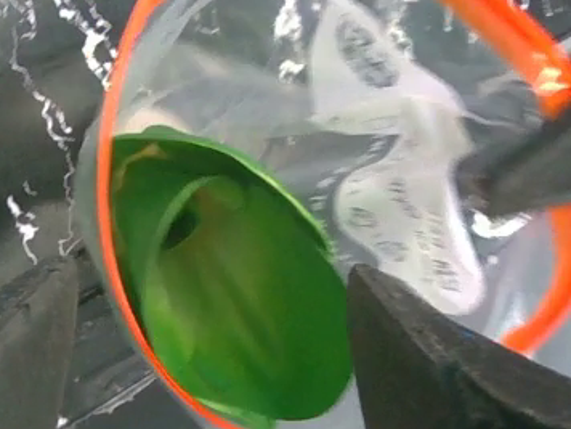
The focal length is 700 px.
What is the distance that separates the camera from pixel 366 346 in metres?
0.134

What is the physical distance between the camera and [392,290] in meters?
0.129

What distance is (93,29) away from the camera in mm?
381

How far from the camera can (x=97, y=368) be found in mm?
409

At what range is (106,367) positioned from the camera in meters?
0.413

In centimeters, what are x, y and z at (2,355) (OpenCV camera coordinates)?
(-4.2, 2.1, 10.0)

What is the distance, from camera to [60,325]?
137 millimetres

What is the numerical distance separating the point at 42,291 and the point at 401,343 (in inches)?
2.50

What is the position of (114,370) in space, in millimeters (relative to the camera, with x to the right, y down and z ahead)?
(-104, 94, 416)

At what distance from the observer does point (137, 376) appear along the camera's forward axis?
42.5 cm

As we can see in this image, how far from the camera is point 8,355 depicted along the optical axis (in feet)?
0.336

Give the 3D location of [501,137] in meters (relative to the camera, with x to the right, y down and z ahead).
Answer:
(0.055, -0.020, 0.184)

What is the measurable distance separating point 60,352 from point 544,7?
0.643 metres

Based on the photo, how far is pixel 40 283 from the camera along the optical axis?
0.407 ft
